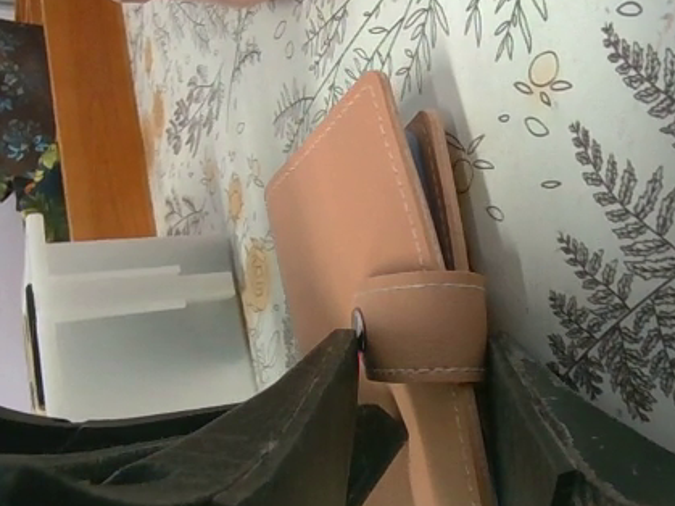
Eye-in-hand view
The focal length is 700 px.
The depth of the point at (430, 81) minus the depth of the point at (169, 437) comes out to -2.7 cm.
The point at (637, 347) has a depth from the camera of 11.5 cm.
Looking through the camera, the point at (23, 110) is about 46.8 cm away.
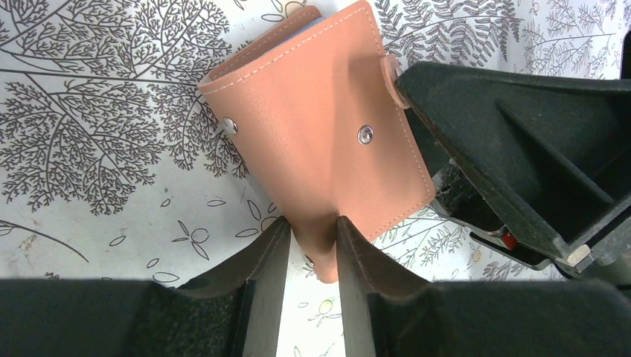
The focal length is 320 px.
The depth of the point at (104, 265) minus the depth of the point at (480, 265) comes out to -12.5 cm.
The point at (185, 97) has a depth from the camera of 12.3 cm.
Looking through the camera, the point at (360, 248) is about 10.1 cm away.
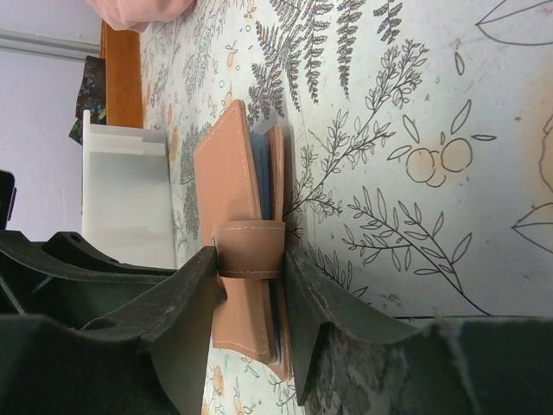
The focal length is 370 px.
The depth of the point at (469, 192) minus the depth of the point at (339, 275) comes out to -4.2 cm.
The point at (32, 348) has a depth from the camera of 3.1 cm.
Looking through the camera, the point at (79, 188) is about 71.2 cm away.
